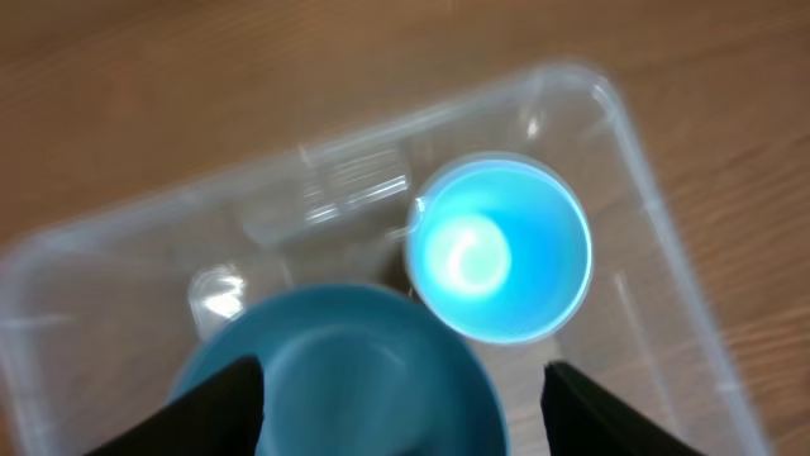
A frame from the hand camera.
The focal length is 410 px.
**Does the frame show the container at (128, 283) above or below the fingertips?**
above

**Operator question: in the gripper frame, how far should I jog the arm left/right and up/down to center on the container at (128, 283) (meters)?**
left by 0.204m, down by 0.094m

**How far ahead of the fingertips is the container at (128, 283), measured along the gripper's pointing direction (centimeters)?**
17.9cm

